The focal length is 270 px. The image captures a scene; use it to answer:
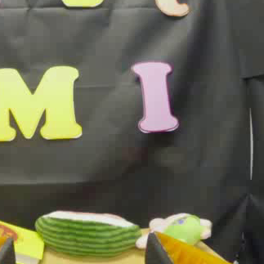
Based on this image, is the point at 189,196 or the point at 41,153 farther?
the point at 189,196

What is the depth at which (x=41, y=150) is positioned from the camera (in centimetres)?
98.0

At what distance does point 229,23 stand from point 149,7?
40.0cm

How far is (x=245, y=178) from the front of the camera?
46.08 inches

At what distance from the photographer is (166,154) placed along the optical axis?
1119 mm

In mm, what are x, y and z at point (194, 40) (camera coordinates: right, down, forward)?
(285, -450, 1090)

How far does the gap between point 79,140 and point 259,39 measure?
3.008 feet

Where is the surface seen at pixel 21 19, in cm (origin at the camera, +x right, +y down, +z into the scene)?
(-43.5, -54.3, 95.8)

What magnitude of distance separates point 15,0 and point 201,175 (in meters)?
1.189

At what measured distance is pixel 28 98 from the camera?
97.3 cm

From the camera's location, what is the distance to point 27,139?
38.12 inches

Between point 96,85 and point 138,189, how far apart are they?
1.702ft

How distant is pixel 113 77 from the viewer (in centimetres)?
105.6

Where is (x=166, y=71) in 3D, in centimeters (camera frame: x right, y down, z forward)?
(15.0, -28.8, 109.6)

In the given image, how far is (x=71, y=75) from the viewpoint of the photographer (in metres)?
1.020

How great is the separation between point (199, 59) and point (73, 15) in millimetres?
577

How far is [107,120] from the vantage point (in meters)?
1.047

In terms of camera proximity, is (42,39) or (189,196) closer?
(42,39)

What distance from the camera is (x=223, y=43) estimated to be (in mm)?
1132

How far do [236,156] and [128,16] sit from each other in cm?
83.7

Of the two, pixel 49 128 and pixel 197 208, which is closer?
pixel 49 128
